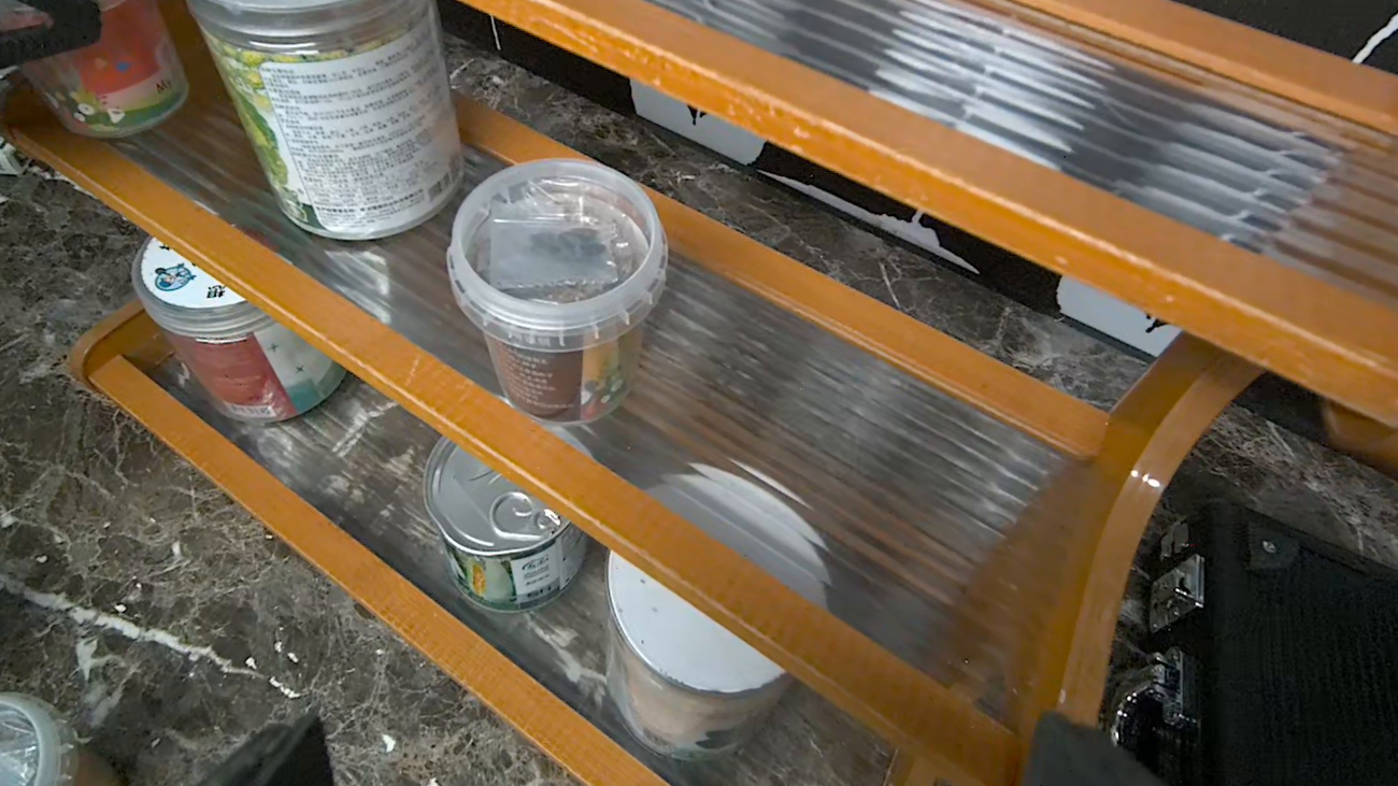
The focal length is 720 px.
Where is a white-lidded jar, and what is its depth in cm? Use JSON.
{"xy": [322, 29], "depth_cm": 24.1}
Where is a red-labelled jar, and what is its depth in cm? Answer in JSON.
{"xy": [250, 360], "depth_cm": 37.3}
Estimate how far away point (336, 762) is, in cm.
33.1
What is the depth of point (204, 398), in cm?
43.3
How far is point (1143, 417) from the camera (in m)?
0.240
